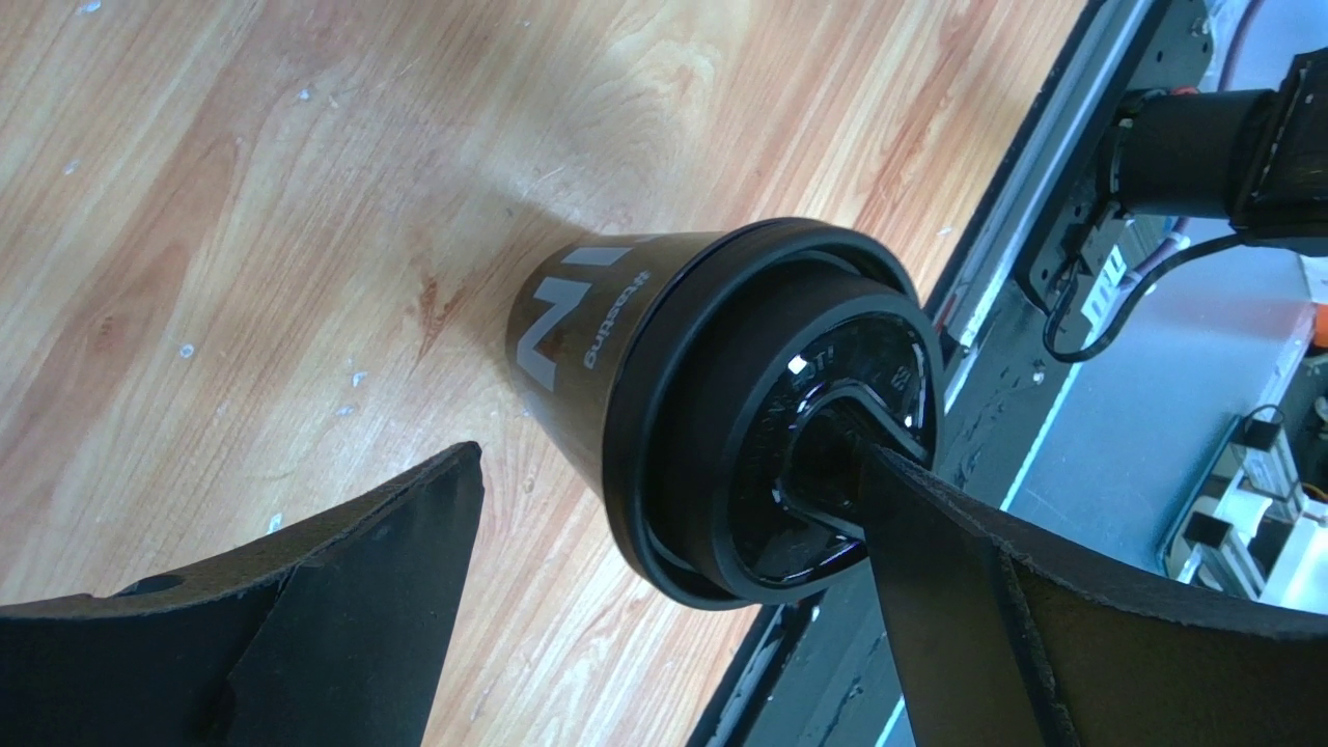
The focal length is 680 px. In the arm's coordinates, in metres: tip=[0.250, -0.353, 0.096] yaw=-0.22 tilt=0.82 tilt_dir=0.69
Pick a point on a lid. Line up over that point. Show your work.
Lid: pixel (810, 365)
Where the gripper would land: (670, 465)
Error right in the image ~ 0.014 m
Error up in the image ~ 0.027 m
Image right, in the arm's axes = (cos(yaw), sin(yaw)) = (cos(-0.22), sin(-0.22)) = (0.976, -0.218)
Image up, in the arm's axes = (-sin(yaw), cos(yaw)) = (0.218, 0.976)
Move = error right * image right + error up * image up = 0.014 * (0.976, -0.218) + 0.027 * (0.218, 0.976) = (0.020, 0.023) m
Goal = tip + move = (0.250, -0.353) + (0.020, 0.023) = (0.270, -0.330) m
Distance to move = sqrt(0.020**2 + 0.023**2) = 0.030 m
Lined up already (within 0.02 m)? 0.030 >= 0.02, so no
